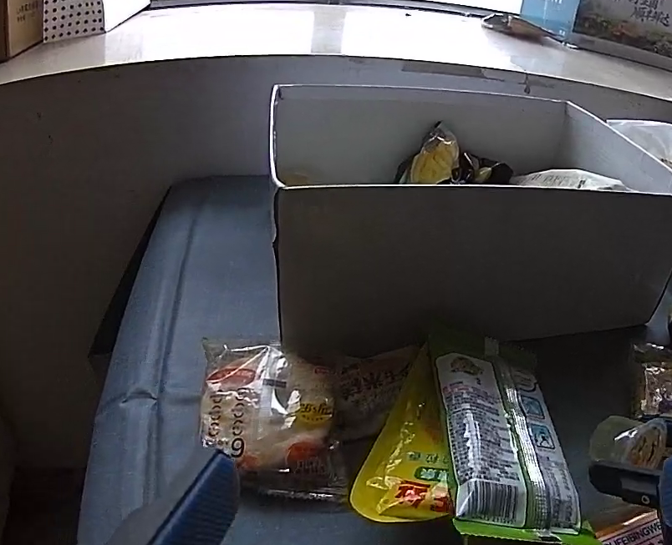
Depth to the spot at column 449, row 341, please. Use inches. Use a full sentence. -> Seen from the camera, the spot at column 449, row 341 lies at a depth of 11.6 inches.
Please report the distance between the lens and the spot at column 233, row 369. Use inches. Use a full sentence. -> Relative to the camera, the spot at column 233, row 369 sits at a depth of 11.2 inches.
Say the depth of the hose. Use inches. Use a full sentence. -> I can't spot any hose.
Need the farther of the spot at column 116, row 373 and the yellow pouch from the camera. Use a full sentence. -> Measured from the camera, the farther of the spot at column 116, row 373 and the yellow pouch is the spot at column 116, row 373.
